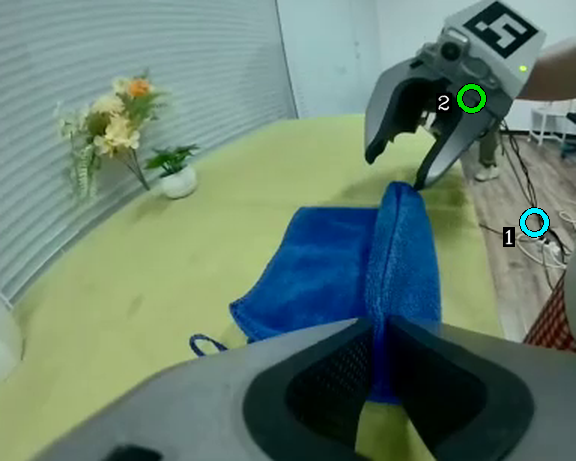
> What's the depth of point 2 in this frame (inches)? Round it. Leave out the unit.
5
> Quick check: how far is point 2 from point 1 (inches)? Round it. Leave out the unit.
60
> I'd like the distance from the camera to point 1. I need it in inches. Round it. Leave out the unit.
34
